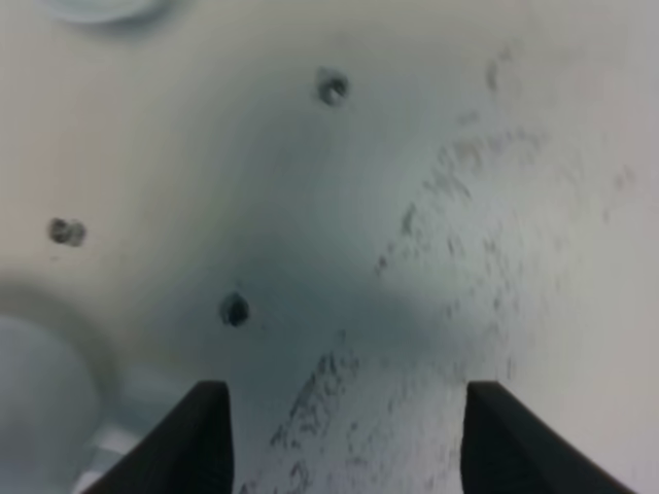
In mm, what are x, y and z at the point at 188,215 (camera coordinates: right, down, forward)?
(-46, -10, 208)

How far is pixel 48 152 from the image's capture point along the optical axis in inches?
8.34

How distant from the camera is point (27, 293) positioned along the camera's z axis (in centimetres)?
21.5

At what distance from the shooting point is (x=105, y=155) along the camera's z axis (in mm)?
210

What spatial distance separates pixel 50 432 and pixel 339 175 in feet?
0.41

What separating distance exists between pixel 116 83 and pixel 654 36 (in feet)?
0.55

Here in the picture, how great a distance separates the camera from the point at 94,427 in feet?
0.70

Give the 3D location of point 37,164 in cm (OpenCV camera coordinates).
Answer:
(-9.7, -2.7, 21.2)

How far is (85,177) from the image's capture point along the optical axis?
0.21m

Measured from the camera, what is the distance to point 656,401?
0.20 m

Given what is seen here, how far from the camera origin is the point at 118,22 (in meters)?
0.20

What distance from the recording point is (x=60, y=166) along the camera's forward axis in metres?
0.21

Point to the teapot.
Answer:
(36, 408)

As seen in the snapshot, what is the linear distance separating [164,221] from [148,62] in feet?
0.17
